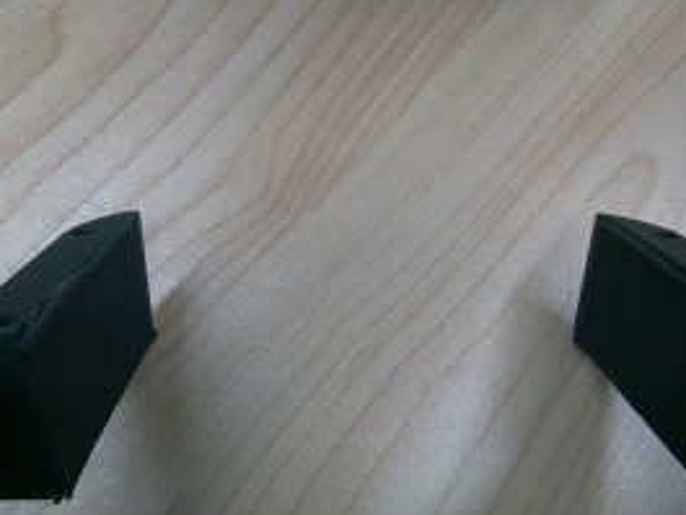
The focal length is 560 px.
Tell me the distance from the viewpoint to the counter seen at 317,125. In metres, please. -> The counter seen at 317,125 sits about 0.121 metres away.
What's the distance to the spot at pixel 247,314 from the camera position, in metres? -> 0.103 metres, roughly.
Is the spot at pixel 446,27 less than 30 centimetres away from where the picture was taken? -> Yep.
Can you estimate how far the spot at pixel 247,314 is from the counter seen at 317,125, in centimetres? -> I get 4.5 centimetres.
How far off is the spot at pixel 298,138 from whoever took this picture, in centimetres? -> 12.0 centimetres from the camera.
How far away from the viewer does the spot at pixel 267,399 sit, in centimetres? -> I'd say 9.7 centimetres.
